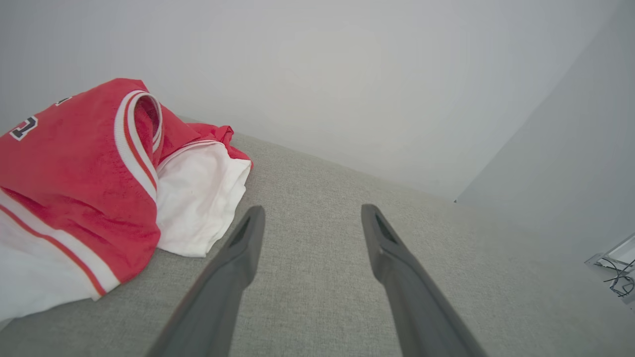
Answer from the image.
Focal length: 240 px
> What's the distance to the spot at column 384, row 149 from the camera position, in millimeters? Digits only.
595
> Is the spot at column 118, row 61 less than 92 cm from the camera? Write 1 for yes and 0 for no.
1
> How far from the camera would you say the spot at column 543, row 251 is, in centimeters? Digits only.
38.1
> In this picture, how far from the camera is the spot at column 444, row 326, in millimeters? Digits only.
54
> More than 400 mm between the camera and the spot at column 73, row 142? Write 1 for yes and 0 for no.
0
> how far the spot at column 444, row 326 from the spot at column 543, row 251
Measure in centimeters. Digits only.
48.2
